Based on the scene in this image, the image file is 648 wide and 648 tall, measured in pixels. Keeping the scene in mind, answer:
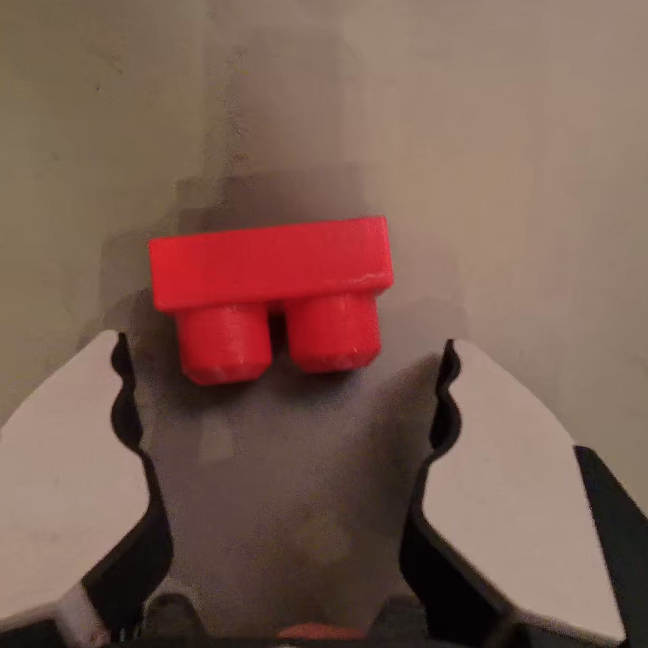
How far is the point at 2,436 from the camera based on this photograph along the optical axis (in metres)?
0.081

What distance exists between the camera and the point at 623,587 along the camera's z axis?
0.064 meters

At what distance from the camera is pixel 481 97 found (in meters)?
0.177

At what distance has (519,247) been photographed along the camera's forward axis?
0.163 m

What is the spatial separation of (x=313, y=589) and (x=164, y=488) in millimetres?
54

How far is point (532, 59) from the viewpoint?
0.599 ft

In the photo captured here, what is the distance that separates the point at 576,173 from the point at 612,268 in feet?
0.117

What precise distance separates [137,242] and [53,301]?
1.34 inches

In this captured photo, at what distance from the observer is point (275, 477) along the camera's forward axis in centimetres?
13.6

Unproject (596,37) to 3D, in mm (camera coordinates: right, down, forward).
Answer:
(99, -104, 187)

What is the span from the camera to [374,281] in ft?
0.401

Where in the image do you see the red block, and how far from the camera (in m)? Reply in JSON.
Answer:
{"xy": [269, 269], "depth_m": 0.119}

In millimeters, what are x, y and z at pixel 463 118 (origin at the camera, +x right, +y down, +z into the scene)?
(48, -72, 174)

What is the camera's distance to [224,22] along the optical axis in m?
0.176
